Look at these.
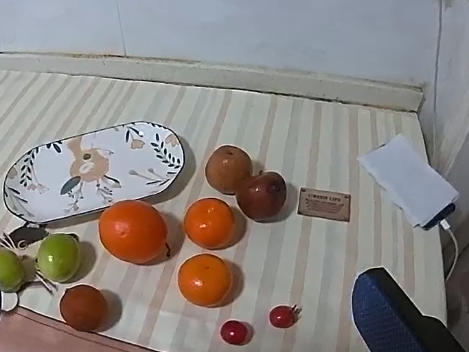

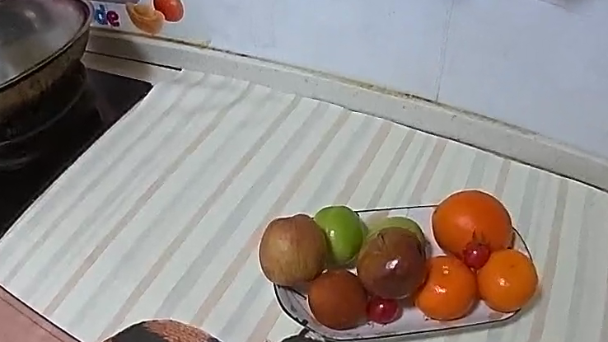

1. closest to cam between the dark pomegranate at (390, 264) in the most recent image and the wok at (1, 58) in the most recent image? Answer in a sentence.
The dark pomegranate is nearer the lens.
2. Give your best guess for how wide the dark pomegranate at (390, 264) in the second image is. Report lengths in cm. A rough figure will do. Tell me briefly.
Something like 6 cm.
